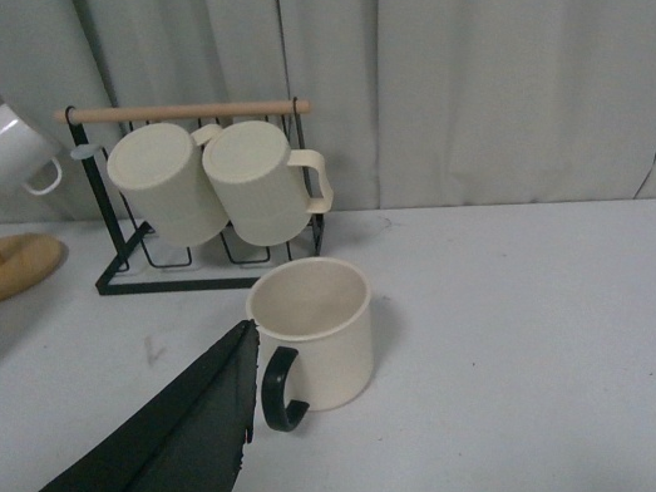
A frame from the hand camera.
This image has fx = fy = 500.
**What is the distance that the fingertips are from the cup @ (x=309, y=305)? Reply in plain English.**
Something like 35.9 centimetres.

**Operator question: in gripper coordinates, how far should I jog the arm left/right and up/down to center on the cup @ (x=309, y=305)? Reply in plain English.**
Move 9.0 centimetres to the left and 22.5 centimetres down.

